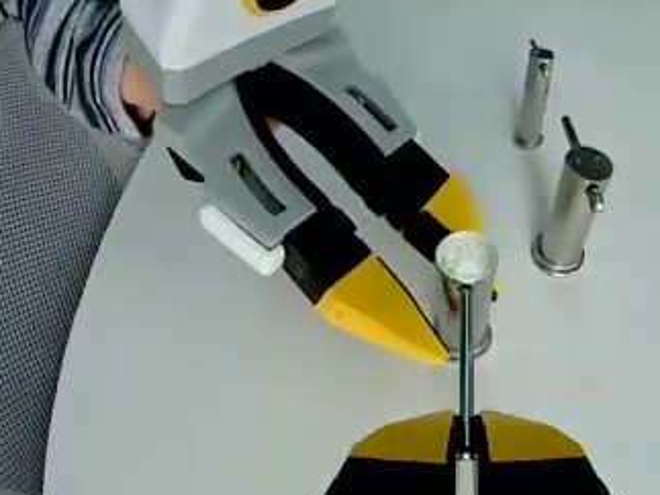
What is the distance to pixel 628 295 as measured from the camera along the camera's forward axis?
0.552 ft

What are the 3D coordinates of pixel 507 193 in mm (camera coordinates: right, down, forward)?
(96, -29, 218)

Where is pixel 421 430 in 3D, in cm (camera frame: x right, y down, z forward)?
(2.0, 4.5, 9.8)

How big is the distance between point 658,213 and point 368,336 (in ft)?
0.59

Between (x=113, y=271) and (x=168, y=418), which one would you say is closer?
(x=168, y=418)

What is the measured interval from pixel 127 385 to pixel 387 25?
34.8cm

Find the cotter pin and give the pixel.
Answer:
(464, 356)

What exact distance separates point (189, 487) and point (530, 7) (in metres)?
0.46

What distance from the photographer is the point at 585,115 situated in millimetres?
242

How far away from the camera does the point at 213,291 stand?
22.4 centimetres

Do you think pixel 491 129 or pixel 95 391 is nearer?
pixel 95 391

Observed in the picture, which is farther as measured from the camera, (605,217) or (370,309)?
(605,217)

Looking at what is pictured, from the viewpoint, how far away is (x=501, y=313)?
7.14 inches

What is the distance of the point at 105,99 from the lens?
0.547 feet

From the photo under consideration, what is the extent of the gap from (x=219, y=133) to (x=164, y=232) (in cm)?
13.5

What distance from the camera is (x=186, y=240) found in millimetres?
249

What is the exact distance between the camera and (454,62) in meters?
0.30

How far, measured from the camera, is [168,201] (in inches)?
10.79
